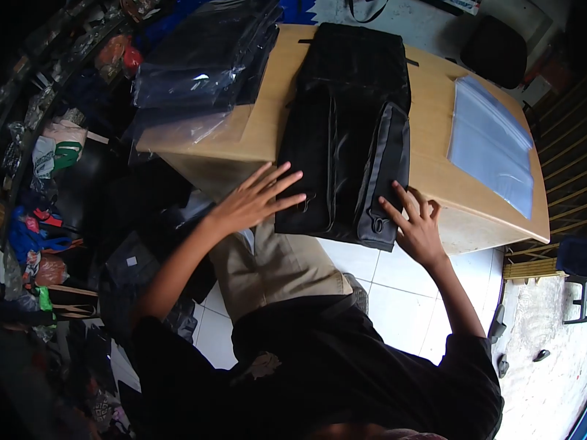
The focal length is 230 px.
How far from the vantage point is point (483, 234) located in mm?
534

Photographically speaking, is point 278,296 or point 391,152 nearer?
point 391,152

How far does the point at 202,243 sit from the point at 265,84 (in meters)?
0.393

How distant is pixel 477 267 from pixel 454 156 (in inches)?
42.73

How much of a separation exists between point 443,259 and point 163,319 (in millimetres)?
537

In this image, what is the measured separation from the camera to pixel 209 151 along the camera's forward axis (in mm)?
452

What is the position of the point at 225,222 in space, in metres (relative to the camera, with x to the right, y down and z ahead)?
(-0.121, 0.003, 0.389)

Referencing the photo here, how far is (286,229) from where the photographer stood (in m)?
0.423

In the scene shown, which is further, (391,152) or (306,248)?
(306,248)

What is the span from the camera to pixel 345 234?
0.426 m

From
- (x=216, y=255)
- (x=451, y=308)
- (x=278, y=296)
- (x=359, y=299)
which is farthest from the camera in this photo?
(x=216, y=255)

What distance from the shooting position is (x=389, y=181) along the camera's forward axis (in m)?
0.387

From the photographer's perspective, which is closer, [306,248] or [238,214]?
[238,214]

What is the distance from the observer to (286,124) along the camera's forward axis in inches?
17.00

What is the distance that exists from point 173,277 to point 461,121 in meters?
0.738

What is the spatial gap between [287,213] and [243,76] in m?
0.355

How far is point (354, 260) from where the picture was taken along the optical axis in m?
1.138

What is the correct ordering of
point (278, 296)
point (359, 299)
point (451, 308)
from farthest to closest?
point (359, 299) → point (278, 296) → point (451, 308)

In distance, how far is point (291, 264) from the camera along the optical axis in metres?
0.519

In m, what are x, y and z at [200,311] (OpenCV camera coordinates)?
(-0.542, 0.510, 1.142)

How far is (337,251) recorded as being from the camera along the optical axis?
118.0cm

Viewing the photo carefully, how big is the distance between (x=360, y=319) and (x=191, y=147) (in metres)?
0.524

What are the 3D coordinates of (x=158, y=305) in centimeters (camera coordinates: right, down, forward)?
(-24.6, 14.9, 33.2)
